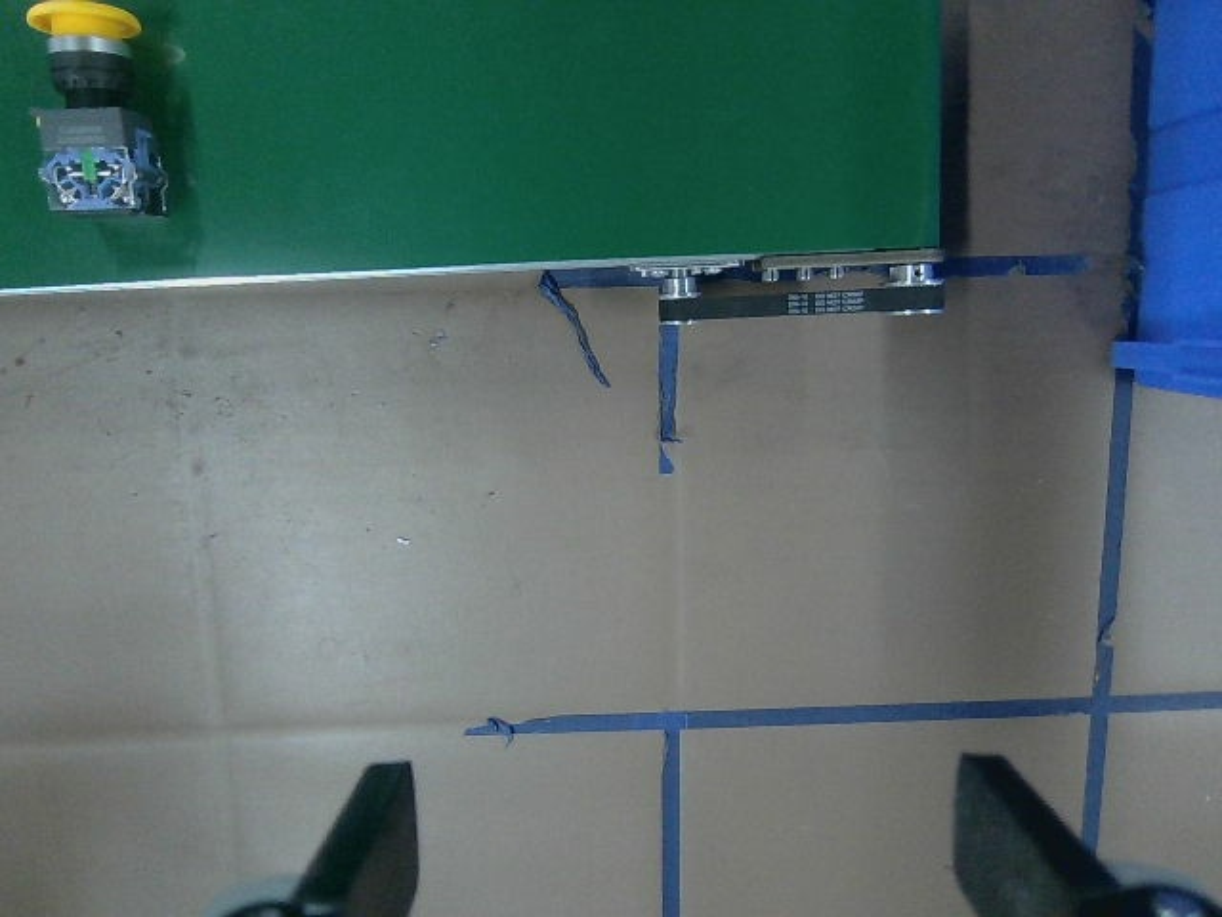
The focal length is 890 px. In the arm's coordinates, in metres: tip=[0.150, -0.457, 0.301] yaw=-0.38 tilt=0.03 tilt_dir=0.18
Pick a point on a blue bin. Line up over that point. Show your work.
Blue bin: at (1173, 354)
Spot straight below the gripper: (625, 512)
Offset right in the picture ≈ 0.253 m
Offset up in the picture ≈ 0.076 m
Picture right, in the arm's axes = (cos(yaw), sin(yaw)) = (cos(-0.38), sin(-0.38)) = (0.929, -0.371)
Picture up, in the arm's axes = (-sin(yaw), cos(yaw)) = (0.371, 0.929)
Move = offset right × picture right + offset up × picture up = 0.253 × (0.929, -0.371) + 0.076 × (0.371, 0.929) = (0.263, -0.023) m
Goal = tip + move = (0.150, -0.457) + (0.263, -0.023) = (0.413, -0.480) m
Distance to move = √(0.263² + (-0.023)²) = 0.264 m
Already lined up (within 0.02 m)? 0.264 ≥ 0.02, so no
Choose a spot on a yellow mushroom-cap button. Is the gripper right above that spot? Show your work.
Yellow mushroom-cap button: at (111, 27)
Spot straight below the gripper: (625, 512)
Offset right in the picture ≈ -0.203 m
Offset up in the picture ≈ 0.215 m
Picture right, in the arm's axes = (cos(yaw), sin(yaw)) = (cos(-0.38), sin(-0.38)) = (0.929, -0.371)
Picture up, in the arm's axes = (-sin(yaw), cos(yaw)) = (0.371, 0.929)
Move = offset right × picture right + offset up × picture up = -0.203 × (0.929, -0.371) + 0.215 × (0.371, 0.929) = (-0.109, 0.275) m
Goal = tip + move = (0.150, -0.457) + (-0.109, 0.275) = (0.041, -0.182) m
Distance to move = √((-0.109)² + 0.275²) = 0.296 m
Lined up (within 0.02 m)? 0.296 ≥ 0.02, so no
